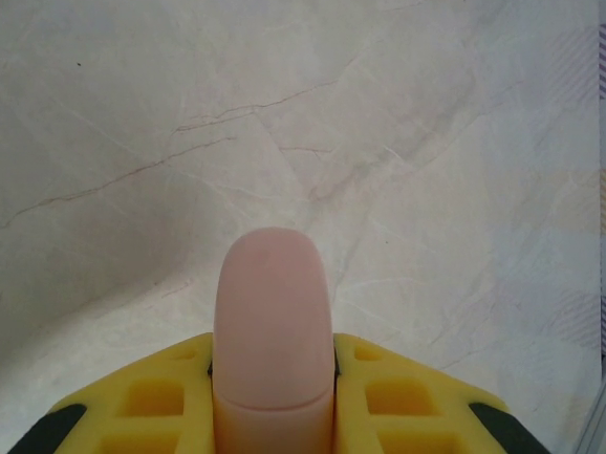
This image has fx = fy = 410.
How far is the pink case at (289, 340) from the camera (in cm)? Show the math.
Physical size ~ 2.0 cm
Opposite edges: (213, 340), (332, 340)
Size in the image = 332 - 213 = 119 px
Distance from the camera = focal length * physical size / size in the image = 410 * 2.0 / 119 = 6.9 cm
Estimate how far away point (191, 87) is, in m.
0.12
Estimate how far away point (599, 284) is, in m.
0.49
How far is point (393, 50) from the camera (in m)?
0.19
